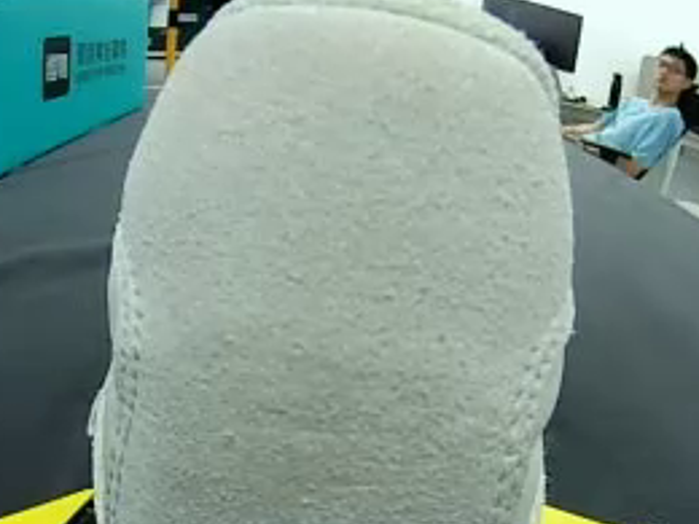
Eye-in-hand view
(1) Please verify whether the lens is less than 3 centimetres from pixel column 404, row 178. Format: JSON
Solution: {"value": false}
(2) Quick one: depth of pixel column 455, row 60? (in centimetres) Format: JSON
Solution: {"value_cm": 6.4}
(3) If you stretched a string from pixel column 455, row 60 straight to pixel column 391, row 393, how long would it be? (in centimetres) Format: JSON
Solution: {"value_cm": 3.9}
